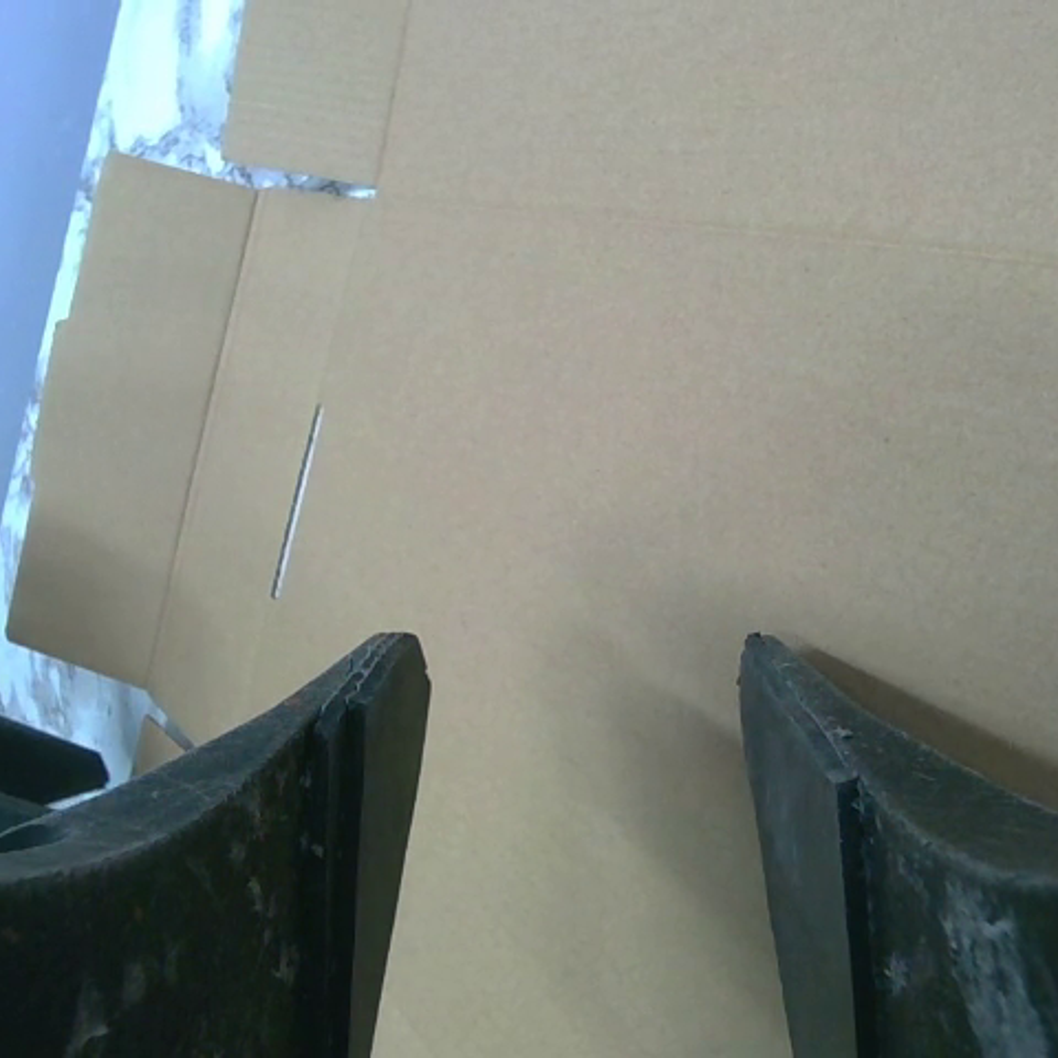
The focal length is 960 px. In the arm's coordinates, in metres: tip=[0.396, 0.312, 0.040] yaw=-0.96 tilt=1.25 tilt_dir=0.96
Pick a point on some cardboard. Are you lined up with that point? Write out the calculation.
Cardboard: at (948, 340)
Spot straight below the gripper: (688, 665)
Error right in the picture ~ 0.053 m
Error up in the picture ~ 0.043 m
Picture right, in the arm's axes = (cos(yaw), sin(yaw)) = (cos(-0.96), sin(-0.96)) = (0.574, -0.819)
Picture up, in the arm's axes = (-sin(yaw), cos(yaw)) = (0.819, 0.574)
Move = error right * picture right + error up * picture up = 0.053 * (0.574, -0.819) + 0.043 * (0.819, 0.574) = (0.066, -0.019) m
New position = tip + move = (0.396, 0.312) + (0.066, -0.019) = (0.462, 0.293) m
Distance to move = sqrt(0.066**2 + (-0.019)**2) = 0.069 m
Lined up (within 0.02 m)? 0.069 >= 0.02, so no
